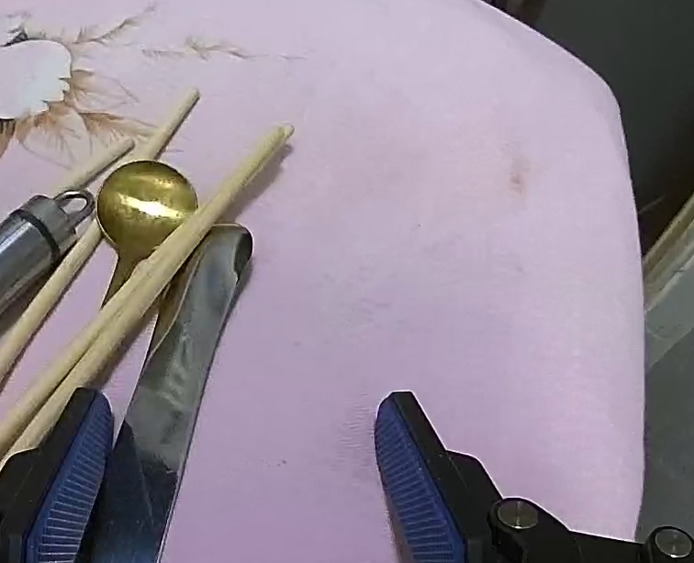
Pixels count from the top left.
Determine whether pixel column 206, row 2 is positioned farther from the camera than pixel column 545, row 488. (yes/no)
yes
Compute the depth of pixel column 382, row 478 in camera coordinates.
4.8 in
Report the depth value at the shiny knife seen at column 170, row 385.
4.8 in
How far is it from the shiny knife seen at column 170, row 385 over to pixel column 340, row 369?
1.6 in
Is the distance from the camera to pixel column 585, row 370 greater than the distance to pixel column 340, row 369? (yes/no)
yes
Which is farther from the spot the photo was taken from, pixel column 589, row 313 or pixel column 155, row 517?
pixel column 589, row 313
